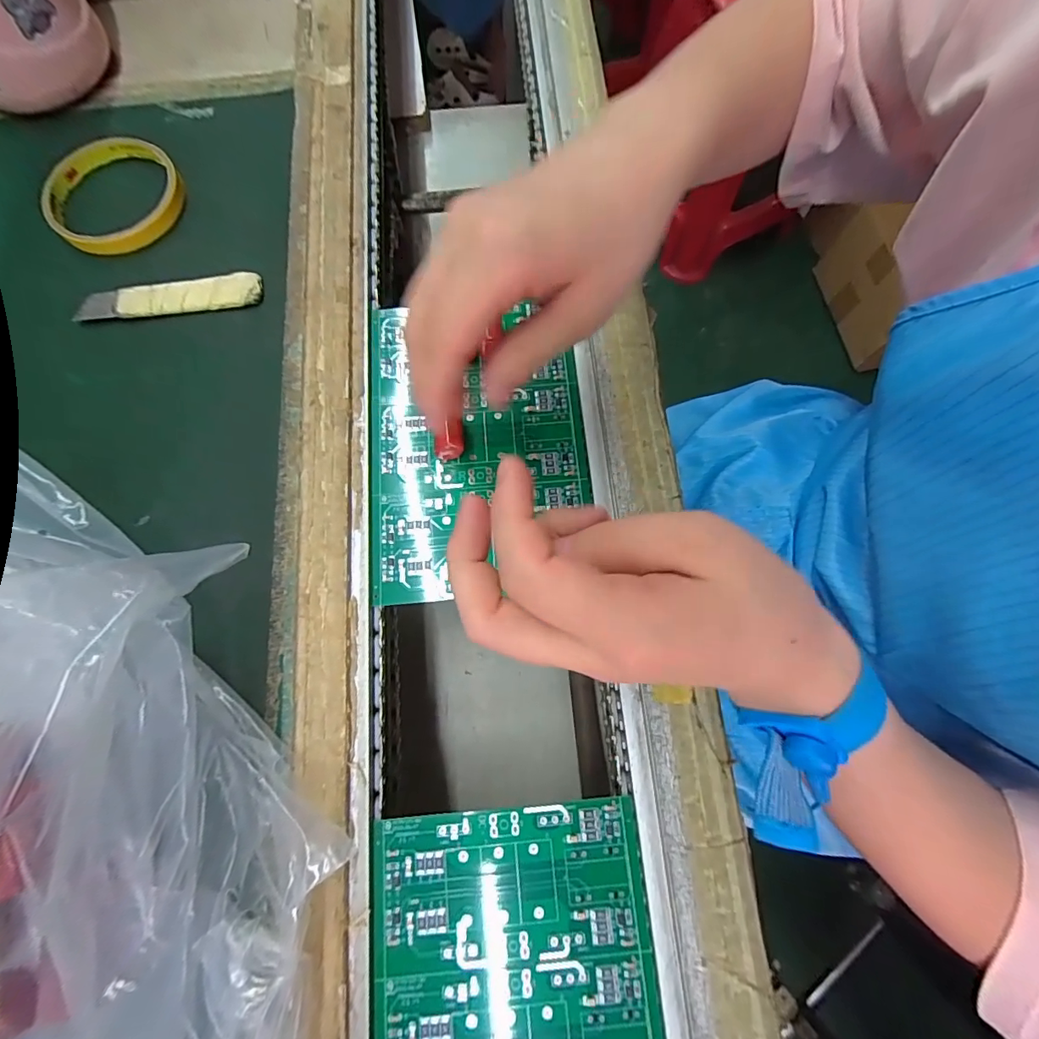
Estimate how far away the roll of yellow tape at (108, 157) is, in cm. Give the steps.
Edge pixels: (40, 196), (185, 196)
Actual size across the line of sight ≈ 9.5 cm
Size in the image = 185 - 40 = 145 px
Focal length ≈ 480 px
Distance from the camera = focal length * actual size / size in the image = 480 * 9.5 / 145 = 31.4 cm
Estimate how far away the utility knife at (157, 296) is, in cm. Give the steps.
Edge pixels: (75, 313), (263, 287)
Actual size across the line of sight ≈ 11.7 cm
Size in the image = sqrt((263 - 75)^2 + (313 - 287)^2) = 190 px
Distance from the camera = focal length * actual size / size in the image = 480 * 11.7 / 190 = 29.6 cm
